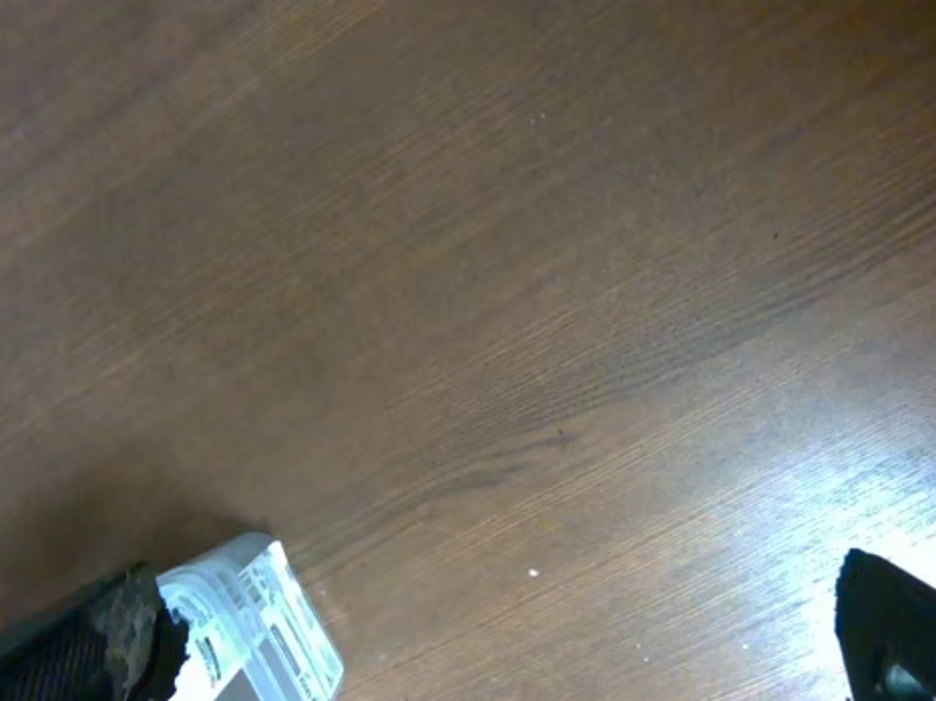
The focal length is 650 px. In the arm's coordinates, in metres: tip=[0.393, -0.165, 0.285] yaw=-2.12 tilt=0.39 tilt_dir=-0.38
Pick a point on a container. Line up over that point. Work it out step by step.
Container: at (264, 669)
Going straight down, the gripper lands at: (510, 394)
Gap right in the picture ≈ -0.118 m
Gap up in the picture ≈ -0.129 m
Picture right, in the arm's axes = (cos(yaw), sin(yaw)) = (cos(-2.12), sin(-2.12)) = (-0.522, -0.853)
Picture up, in the arm's axes = (-sin(yaw), cos(yaw)) = (0.853, -0.522)
Move = gap right × picture right + gap up × picture up = -0.118 × (-0.522, -0.853) + (-0.129) × (0.853, -0.522) = (-0.048, 0.168) m
Target = tip + move = (0.393, -0.165) + (-0.048, 0.168) = (0.345, 0.003) m
Length of the move = √((-0.048)² + 0.168²) = 0.175 m
Lined up before moving (within 0.02 m)? 0.175 ≥ 0.02, so no
